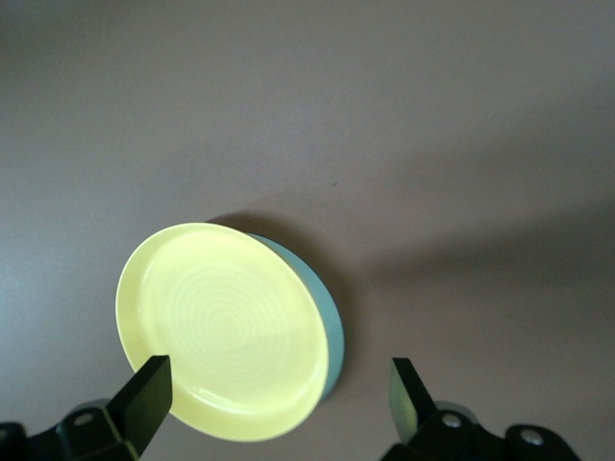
The point at (356, 146) and the point at (327, 431) differ in depth, and the closer of them is the point at (356, 146).
The range from the camera to the green plate at (332, 325) is 11 inches.
The direct distance between the green plate at (332, 325) and the point at (363, 414) works out to 4 inches.
The distance from the yellow plate at (222, 327) to the point at (33, 84) is 11 inches.
Relative to the camera, the yellow plate at (222, 327) sits at a depth of 12 inches.
The point at (159, 130) lies at roughly 12 inches from the camera.
